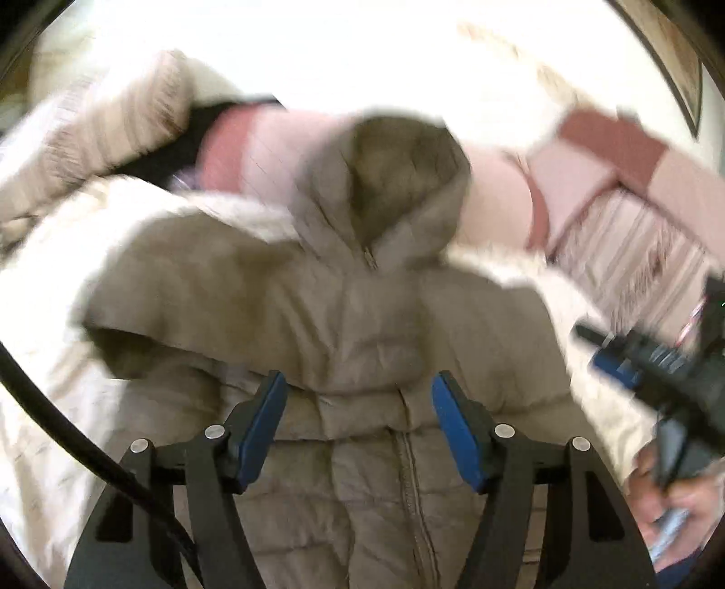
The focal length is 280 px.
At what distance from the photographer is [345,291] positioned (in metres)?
0.285

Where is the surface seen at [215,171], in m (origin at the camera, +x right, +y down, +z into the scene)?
(-0.259, -0.235, 0.408)

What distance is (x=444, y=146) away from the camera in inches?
15.01

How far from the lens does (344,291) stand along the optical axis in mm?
283

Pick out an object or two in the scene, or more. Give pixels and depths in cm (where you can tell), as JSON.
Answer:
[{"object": "white bed sheet", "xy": [29, 461]}, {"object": "grey-brown hooded puffer jacket", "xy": [363, 326], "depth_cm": 25.5}]

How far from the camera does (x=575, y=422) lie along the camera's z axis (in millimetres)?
252

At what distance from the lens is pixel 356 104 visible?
22.93 inches

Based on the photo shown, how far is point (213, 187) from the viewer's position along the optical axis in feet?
1.371

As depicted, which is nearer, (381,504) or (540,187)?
(381,504)

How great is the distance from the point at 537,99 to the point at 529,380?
869 mm

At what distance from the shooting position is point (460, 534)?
0.519 feet

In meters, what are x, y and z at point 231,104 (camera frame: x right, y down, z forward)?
(-0.288, -0.442, 0.454)

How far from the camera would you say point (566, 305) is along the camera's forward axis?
0.504 meters

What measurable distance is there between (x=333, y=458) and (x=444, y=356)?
138 millimetres

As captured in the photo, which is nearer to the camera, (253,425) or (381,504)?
(253,425)

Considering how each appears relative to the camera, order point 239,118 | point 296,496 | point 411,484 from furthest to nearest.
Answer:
point 239,118
point 411,484
point 296,496

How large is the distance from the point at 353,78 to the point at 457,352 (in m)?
0.675

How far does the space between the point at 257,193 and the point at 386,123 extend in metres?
0.241
